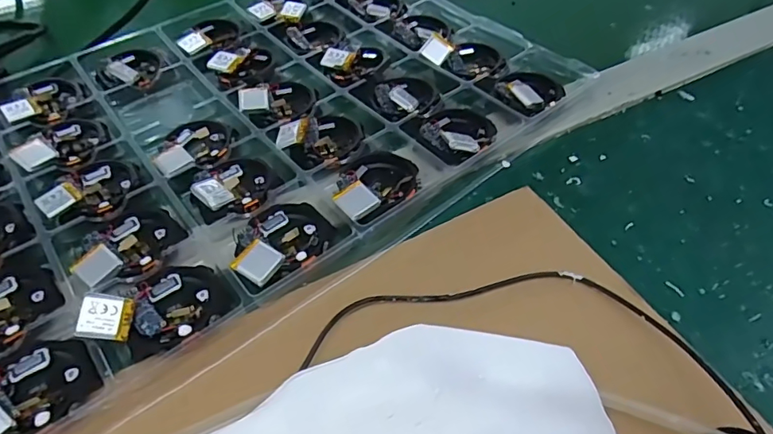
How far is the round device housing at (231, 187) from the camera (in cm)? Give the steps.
Endpoints: (189, 199), (274, 177)
Physical size ≈ 5.5 cm
Size in pixels = √((274 - 189)² + (199 - 177)²) = 88 px
Focal length ≈ 510 px
Depth = focal length × physical size / size in pixels = 510 × 5.5 / 88 = 31.9 cm
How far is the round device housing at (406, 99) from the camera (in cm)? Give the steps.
Endpoints: (375, 106), (438, 94)
Physical size ≈ 4.7 cm
Size in pixels = √((438 - 375)² + (106 - 94)²) = 64 px
Depth = focal length × physical size / size in pixels = 510 × 4.7 / 64 = 37.5 cm
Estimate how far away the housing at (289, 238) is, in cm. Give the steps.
Endpoints: (236, 255), (314, 207)
Physical size ≈ 5.3 cm
Size in pixels = √((314 - 236)² + (255 - 207)²) = 92 px
Depth = focal length × physical size / size in pixels = 510 × 5.3 / 92 = 29.4 cm
